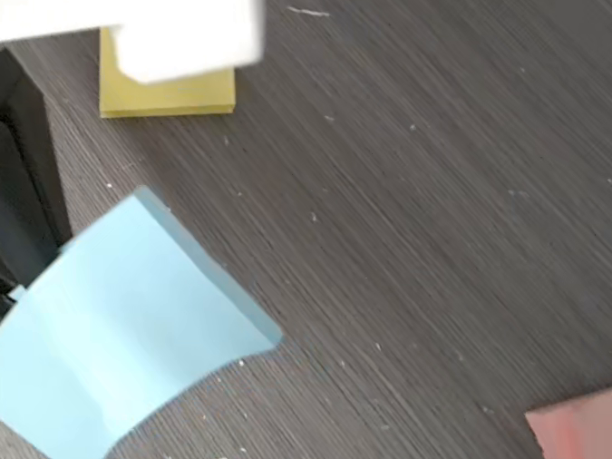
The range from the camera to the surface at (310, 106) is 0.37m.
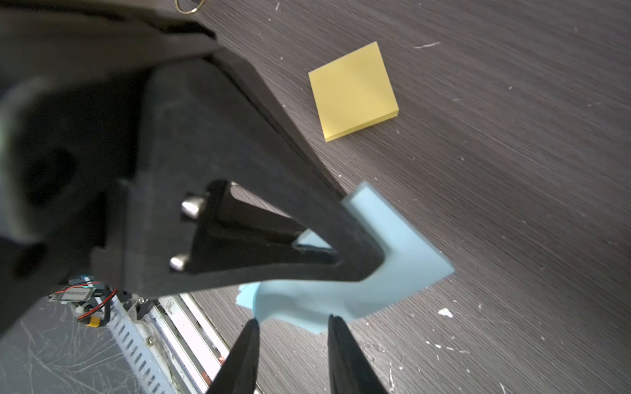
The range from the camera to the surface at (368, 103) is 0.24m.
